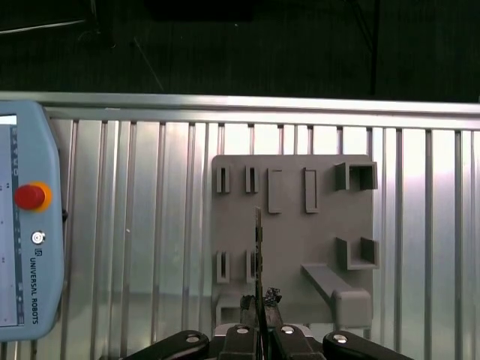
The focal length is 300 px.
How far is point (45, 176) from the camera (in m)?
0.36
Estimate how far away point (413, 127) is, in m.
0.40
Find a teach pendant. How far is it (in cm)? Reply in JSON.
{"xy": [26, 225], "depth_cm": 35.6}
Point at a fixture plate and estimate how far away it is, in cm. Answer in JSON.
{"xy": [293, 232], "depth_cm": 38.3}
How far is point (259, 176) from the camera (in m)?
0.38
